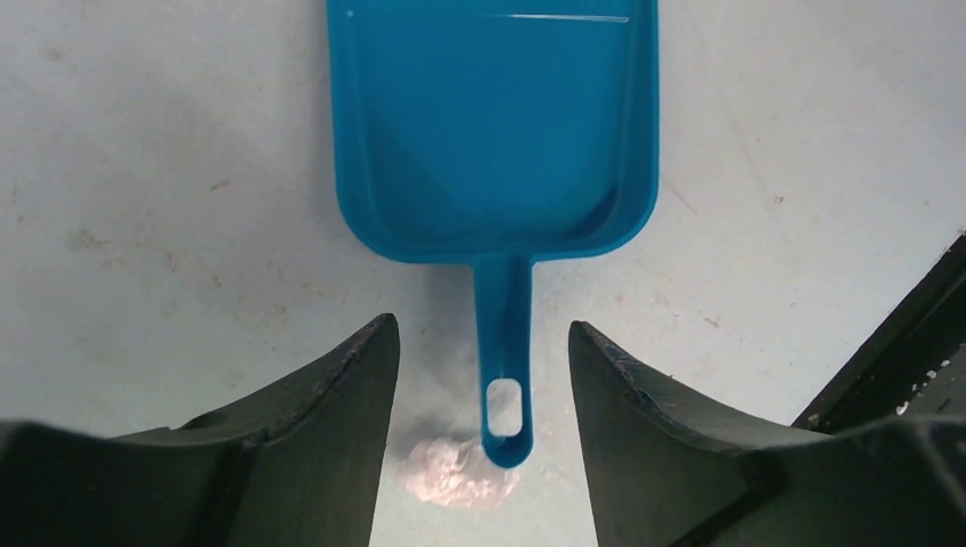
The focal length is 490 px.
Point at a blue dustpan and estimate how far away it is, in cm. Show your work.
Pixel: (494, 91)
Endpoints: (354, 233), (635, 233)
Span in the image = 635 − 354 = 281 px
True span ≈ 10.3 cm
Depth = focal length × true span / span in the image = 490 × 10.3 / 281 = 18.0 cm
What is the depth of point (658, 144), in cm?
18.9
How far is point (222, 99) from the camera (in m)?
0.19
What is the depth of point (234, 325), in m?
0.19
